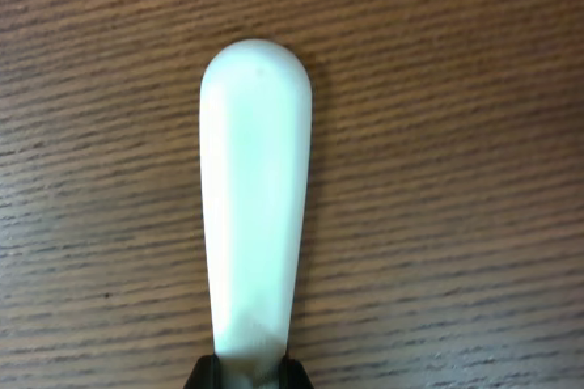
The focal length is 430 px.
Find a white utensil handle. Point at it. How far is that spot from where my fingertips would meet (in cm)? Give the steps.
Where the fingertips would meet: pixel (247, 378), depth ≈ 9.5 cm
White utensil handle: pixel (257, 85), depth ≈ 8.3 cm
Ahead = object depth - fingertip depth = 8.3 - 9.5 = -1.2 cm
Right of the fingertips ≈ 0.2 cm
Down from the fingertips ≈ -6.2 cm
Total distance = √(ahead² + right² + down²) = √((-1.2)² + 0.2² + (-6.2)²) = 6.3 cm
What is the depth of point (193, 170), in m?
0.093
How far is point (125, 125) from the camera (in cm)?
9.2
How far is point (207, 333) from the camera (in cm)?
9.8
